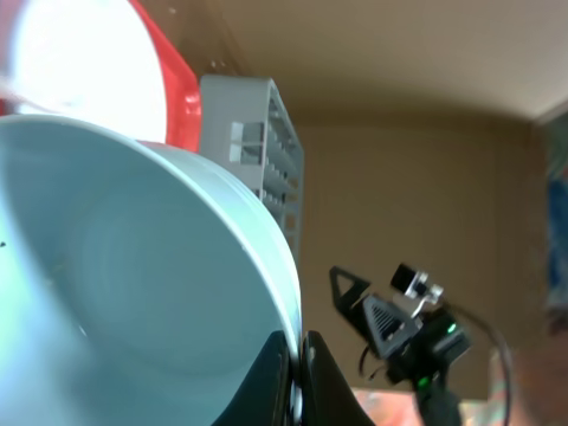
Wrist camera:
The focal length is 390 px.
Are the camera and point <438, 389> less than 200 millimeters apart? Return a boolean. False
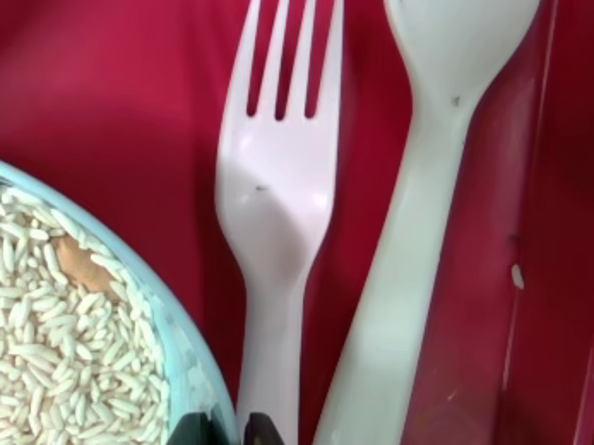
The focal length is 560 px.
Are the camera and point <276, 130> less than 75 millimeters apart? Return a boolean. False
